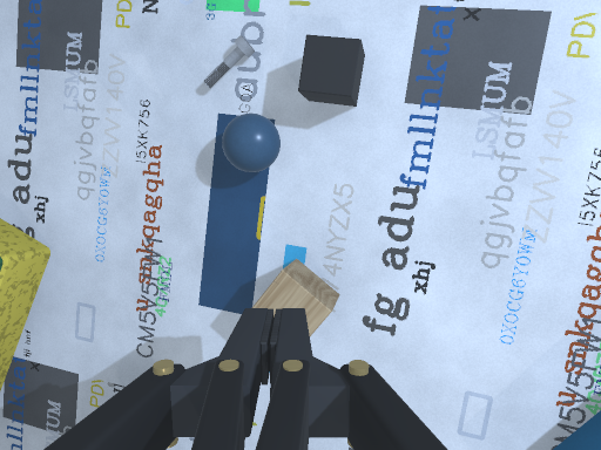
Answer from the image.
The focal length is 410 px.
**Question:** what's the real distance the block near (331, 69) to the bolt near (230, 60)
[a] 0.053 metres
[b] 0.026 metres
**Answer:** [a]

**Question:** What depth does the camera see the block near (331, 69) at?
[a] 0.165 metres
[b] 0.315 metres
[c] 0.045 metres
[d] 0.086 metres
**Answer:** [a]

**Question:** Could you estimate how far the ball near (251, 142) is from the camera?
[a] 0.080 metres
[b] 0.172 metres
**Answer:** [b]

